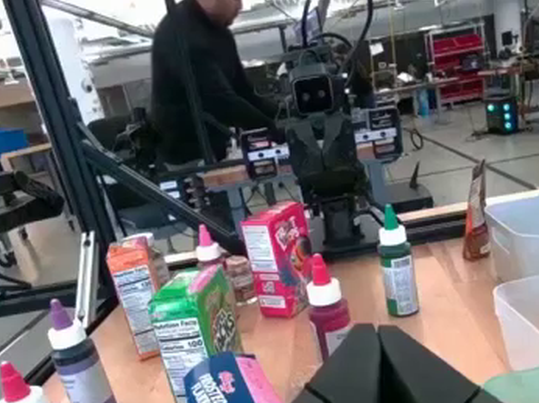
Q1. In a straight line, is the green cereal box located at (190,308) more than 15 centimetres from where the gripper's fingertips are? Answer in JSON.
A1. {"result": true}

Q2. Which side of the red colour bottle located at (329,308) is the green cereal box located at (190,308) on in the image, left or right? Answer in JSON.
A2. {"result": "left"}

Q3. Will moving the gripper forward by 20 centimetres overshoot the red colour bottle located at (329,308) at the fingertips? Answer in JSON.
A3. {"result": false}

